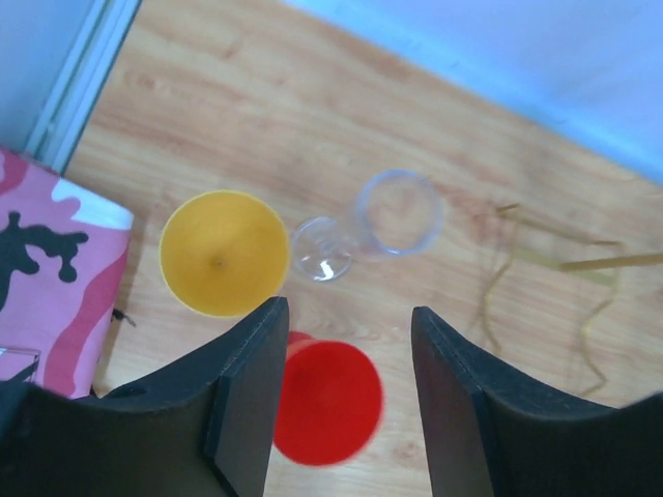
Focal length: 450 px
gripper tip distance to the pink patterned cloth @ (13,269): 0.315 m
